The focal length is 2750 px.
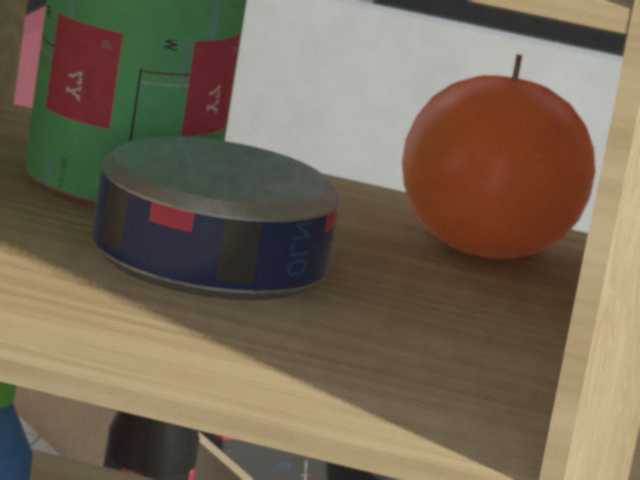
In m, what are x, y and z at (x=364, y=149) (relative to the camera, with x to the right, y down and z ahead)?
(0.034, -0.069, 2.096)

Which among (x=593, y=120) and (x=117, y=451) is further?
(x=593, y=120)

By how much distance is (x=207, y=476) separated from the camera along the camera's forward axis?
4.709ft

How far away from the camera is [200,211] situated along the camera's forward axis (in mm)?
933

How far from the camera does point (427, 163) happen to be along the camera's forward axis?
3.342 ft

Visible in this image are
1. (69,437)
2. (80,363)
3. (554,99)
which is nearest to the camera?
(80,363)

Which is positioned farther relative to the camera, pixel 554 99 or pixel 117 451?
pixel 117 451

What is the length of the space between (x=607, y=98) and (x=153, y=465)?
76.8cm

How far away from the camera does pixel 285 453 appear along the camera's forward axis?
4.956 feet

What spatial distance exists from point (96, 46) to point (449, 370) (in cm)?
19.0

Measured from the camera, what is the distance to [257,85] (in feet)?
6.904

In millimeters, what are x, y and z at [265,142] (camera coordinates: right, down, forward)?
(-42, -75, 2114)

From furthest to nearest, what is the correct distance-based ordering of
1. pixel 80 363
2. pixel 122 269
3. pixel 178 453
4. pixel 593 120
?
pixel 593 120 → pixel 178 453 → pixel 122 269 → pixel 80 363

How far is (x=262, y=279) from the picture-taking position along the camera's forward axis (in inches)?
37.19

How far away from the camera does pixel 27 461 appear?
0.966m

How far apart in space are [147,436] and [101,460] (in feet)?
0.607

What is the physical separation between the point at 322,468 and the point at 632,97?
2.496ft

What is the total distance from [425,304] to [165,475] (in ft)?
1.377

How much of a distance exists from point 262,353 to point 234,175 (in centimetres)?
9.1

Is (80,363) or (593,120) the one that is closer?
(80,363)

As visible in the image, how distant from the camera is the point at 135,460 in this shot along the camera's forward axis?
53.82 inches

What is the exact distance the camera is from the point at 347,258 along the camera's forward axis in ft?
3.328

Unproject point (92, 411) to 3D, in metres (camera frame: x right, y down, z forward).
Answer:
(-0.128, 0.097, 1.553)
